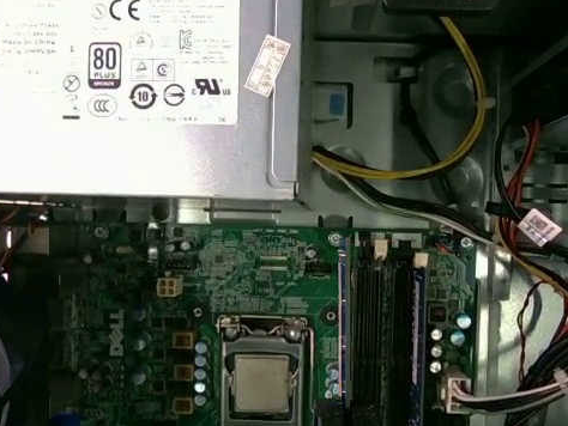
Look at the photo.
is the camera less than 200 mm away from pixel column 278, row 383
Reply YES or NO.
NO.
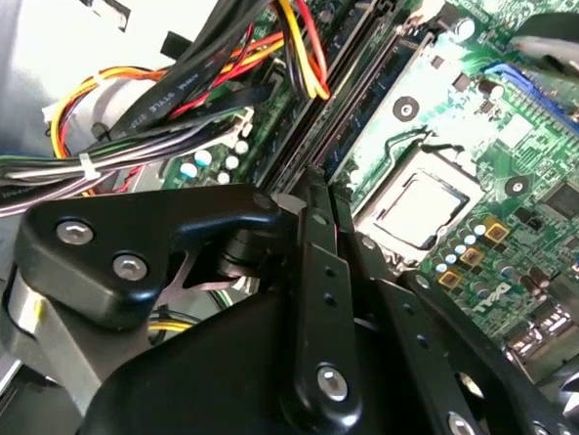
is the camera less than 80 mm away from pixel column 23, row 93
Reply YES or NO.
NO.
